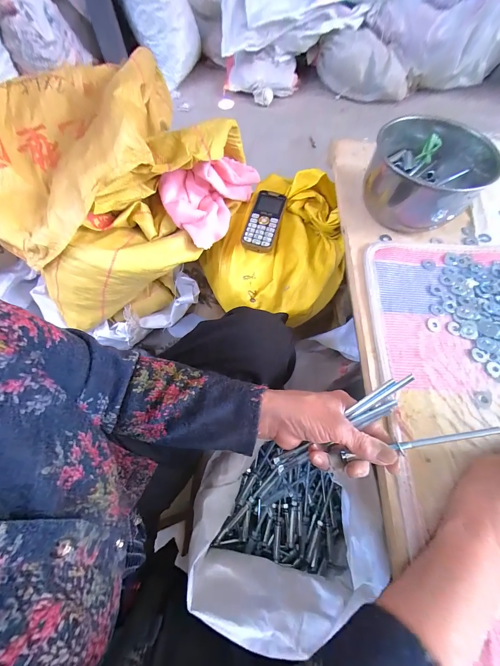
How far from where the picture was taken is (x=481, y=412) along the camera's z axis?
11.73 inches

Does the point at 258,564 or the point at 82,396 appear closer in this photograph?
the point at 82,396

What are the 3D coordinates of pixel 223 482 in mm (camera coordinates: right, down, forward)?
(-38, 217, 373)

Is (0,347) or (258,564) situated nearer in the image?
(0,347)

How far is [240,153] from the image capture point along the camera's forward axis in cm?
48.1

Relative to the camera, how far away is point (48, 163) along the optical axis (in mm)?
431

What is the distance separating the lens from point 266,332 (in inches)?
14.53

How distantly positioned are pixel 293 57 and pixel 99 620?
229.6cm

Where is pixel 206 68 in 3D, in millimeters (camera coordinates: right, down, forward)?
(-219, -1319, 1278)

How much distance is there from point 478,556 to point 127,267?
1.678 ft

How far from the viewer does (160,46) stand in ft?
3.518

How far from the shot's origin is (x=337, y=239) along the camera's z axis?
1.686 ft

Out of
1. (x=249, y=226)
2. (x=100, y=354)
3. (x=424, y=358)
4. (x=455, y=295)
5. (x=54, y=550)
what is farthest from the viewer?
(x=249, y=226)

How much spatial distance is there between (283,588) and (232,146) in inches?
26.75

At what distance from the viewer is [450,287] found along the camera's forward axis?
1.201ft

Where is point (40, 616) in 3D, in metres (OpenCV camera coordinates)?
(-0.133, 0.180, 0.163)

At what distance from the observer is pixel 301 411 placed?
25.6cm

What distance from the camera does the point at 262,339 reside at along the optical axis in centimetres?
36.4

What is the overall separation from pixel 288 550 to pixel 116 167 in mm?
633

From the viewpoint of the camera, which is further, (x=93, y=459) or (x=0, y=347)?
(x=93, y=459)

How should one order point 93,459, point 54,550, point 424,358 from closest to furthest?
point 54,550 → point 93,459 → point 424,358

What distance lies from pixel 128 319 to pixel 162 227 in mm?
200

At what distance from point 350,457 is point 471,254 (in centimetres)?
36.8
